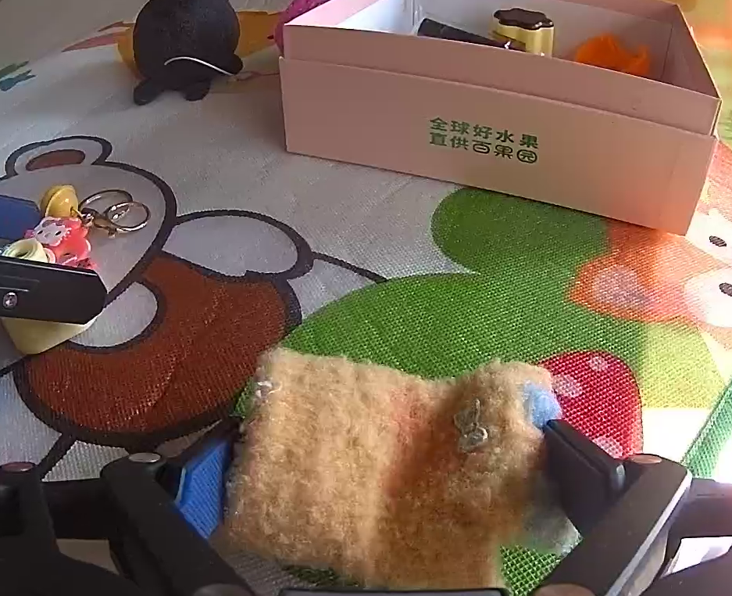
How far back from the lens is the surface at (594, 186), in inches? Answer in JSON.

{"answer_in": 9.3}

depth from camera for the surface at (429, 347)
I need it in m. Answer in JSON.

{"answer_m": 0.191}

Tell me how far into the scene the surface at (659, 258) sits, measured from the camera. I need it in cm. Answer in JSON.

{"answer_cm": 22.4}

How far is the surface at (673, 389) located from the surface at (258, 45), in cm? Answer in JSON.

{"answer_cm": 39.1}

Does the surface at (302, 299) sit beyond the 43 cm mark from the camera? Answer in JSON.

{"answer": false}

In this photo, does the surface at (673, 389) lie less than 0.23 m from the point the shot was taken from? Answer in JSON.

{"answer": true}

